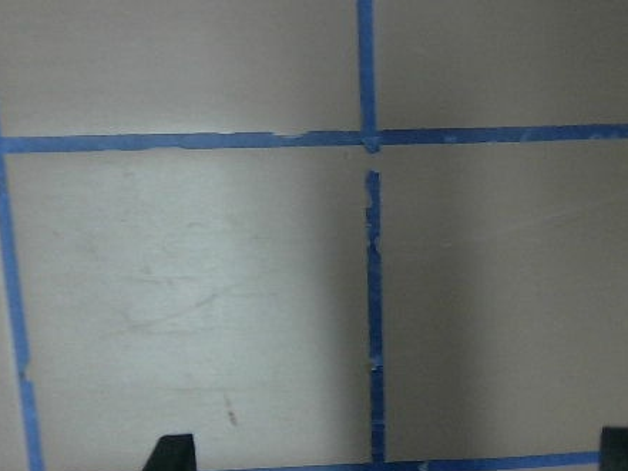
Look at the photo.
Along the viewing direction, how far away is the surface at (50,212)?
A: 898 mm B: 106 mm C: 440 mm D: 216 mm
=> C
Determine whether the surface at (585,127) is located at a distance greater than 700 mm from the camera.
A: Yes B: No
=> B
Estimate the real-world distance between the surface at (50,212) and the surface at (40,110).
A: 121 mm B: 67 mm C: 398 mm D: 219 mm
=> B
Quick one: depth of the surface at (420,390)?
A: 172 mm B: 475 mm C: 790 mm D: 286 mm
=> B
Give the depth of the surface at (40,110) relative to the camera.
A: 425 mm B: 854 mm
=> A
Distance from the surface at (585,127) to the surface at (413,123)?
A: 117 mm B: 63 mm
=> A
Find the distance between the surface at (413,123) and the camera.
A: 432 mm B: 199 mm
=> A
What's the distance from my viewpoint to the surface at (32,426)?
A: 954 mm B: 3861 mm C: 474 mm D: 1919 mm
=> C
